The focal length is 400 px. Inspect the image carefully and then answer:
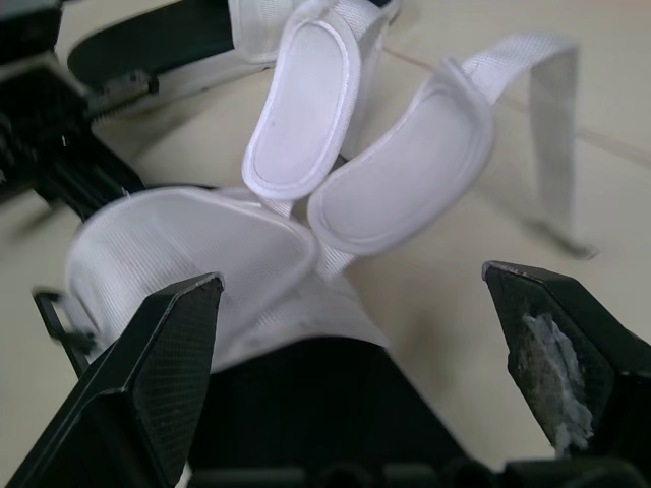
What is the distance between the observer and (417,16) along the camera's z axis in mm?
337

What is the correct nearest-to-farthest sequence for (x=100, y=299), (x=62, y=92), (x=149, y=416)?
1. (x=149, y=416)
2. (x=100, y=299)
3. (x=62, y=92)

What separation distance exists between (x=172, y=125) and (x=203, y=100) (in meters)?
0.030

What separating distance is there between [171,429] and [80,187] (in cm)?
16.4

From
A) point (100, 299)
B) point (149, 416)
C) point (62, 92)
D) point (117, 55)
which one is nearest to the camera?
point (149, 416)

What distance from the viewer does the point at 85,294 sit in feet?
0.467

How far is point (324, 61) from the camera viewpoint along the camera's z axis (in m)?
0.163

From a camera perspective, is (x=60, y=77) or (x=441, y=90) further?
(x=60, y=77)

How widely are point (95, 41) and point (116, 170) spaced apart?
0.509 ft

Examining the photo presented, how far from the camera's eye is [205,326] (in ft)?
0.298

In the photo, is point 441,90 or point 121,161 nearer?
point 441,90

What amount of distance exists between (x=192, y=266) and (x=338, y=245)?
5.3 centimetres

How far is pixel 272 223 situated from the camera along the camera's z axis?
16.3 cm

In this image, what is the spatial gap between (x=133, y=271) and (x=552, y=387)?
13.0cm

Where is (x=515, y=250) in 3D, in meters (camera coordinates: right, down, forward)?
(0.091, 0.002, 0.191)

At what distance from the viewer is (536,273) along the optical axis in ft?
0.262

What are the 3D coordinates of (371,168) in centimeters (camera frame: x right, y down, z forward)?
(1.8, -3.1, 16.2)

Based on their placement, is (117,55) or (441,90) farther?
(117,55)

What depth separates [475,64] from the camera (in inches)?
5.33

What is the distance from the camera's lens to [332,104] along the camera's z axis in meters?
0.162

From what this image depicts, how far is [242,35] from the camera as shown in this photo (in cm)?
28.4

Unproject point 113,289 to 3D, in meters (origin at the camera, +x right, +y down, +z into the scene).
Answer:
(-0.074, 0.015, 0.137)
